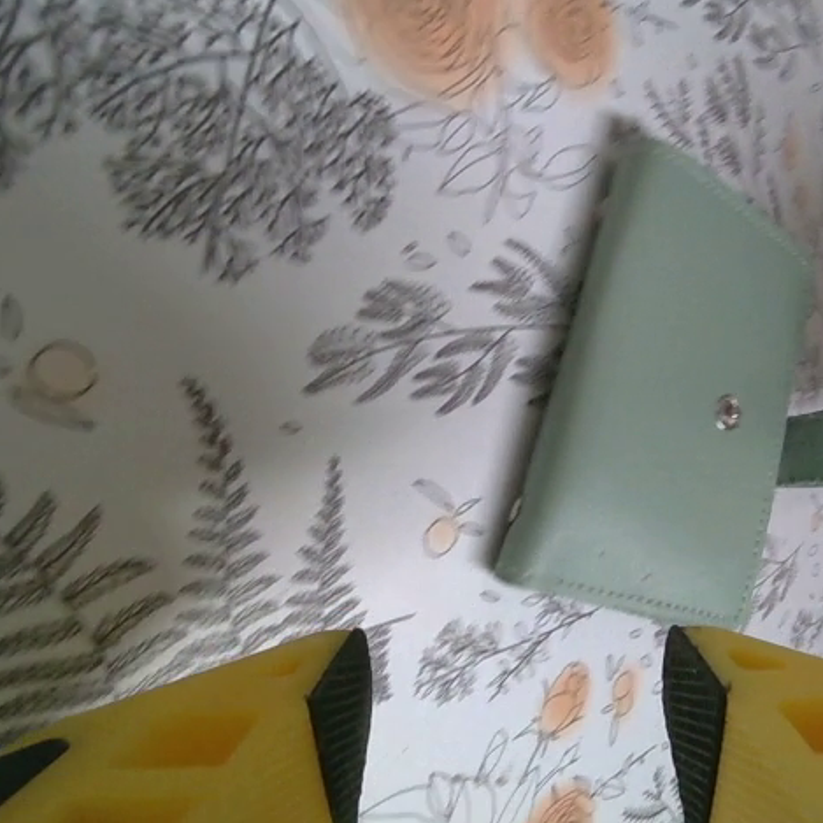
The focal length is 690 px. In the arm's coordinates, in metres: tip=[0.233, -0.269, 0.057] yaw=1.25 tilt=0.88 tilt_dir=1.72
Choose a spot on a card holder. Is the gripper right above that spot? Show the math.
Card holder: pixel (667, 451)
Going straight down, the gripper lands at: (345, 587)
Offset right in the image ≈ 0.073 m
Offset up in the image ≈ 0.018 m
Image right, in the arm's axes = (cos(yaw), sin(yaw)) = (cos(1.25), sin(1.25)) = (0.315, 0.949)
Image up, in the arm's axes = (-sin(yaw), cos(yaw)) = (-0.949, 0.315)
Move = offset right · image right + offset up · image up = 0.073 · (0.315, 0.949) + 0.018 · (-0.949, 0.315) = (0.006, 0.075) m
New position = tip + move = (0.233, -0.269) + (0.006, 0.075) = (0.239, -0.194) m
Distance to move = √(0.006² + 0.075²) = 0.075 m
Lined up (within 0.02 m)? 0.075 ≥ 0.02, so no
